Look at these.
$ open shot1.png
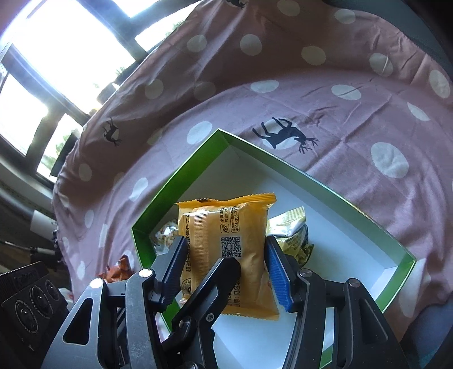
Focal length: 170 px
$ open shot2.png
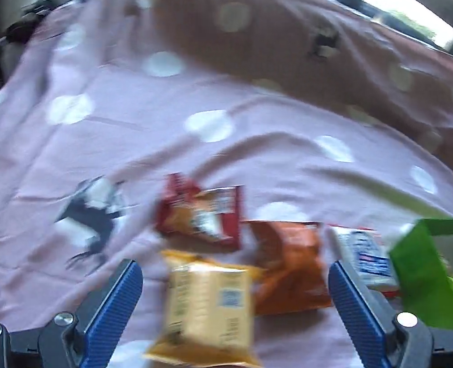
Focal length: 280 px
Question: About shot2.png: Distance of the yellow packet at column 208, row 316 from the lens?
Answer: 6.9 inches

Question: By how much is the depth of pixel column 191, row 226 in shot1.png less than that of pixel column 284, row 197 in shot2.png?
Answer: 7.4 inches

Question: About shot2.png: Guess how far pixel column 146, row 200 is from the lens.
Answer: 10.3 inches

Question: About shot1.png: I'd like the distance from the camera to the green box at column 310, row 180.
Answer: 5.5 inches

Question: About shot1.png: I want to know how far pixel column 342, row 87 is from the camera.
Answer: 10.3 inches

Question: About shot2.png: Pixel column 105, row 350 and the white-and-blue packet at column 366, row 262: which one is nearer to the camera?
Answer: pixel column 105, row 350

